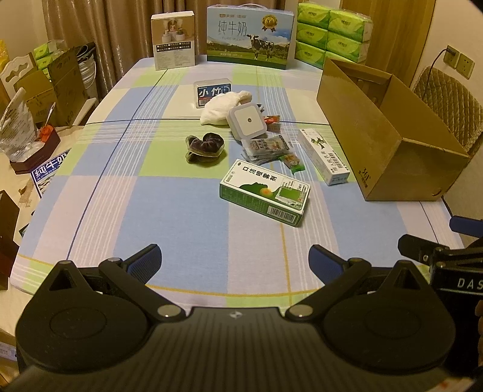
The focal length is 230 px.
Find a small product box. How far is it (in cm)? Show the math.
Position in the image: (267, 192)
Edges: (225, 175), (305, 207)
Apparent span = √((305 - 225)² + (207 - 175)²) = 86 px
Physical span ≈ 11.5 cm
Depth = focal length × physical span / apparent span = 230 × 11.5 / 86 = 30.8 cm
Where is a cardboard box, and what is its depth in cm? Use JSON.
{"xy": [401, 151], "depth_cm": 24.5}
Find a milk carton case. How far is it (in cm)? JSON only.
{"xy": [254, 34], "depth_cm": 58.9}
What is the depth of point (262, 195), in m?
0.29
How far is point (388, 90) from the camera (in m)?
0.48
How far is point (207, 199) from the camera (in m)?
0.32
